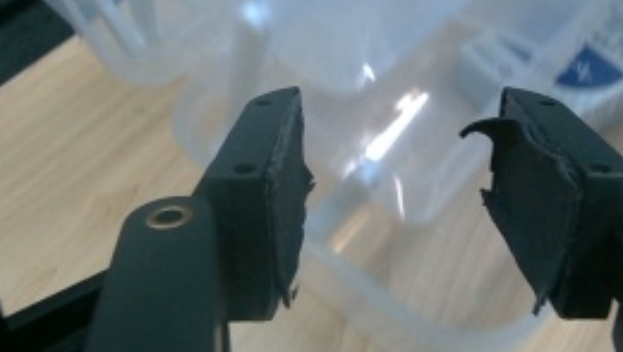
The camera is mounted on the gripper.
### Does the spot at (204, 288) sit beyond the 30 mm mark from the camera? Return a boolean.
True

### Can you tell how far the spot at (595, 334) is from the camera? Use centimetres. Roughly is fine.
Approximately 25 cm.

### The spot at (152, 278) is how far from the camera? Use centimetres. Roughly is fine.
Estimated at 7 cm.

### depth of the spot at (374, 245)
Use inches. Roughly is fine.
That's 12 in.

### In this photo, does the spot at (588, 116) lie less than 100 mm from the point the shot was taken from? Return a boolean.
False

